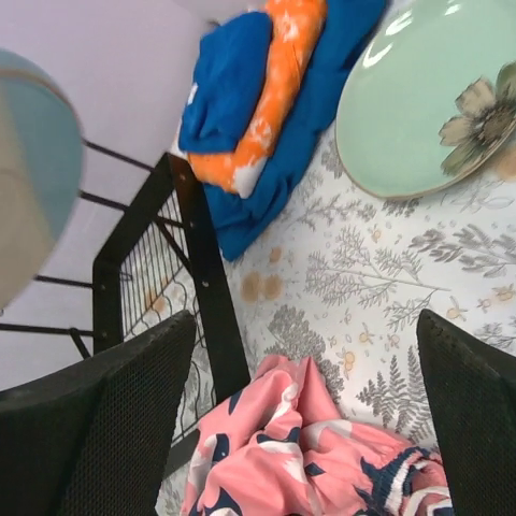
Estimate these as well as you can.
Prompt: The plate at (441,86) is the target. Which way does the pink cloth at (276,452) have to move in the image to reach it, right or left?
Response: right

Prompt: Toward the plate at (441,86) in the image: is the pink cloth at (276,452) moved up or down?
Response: up

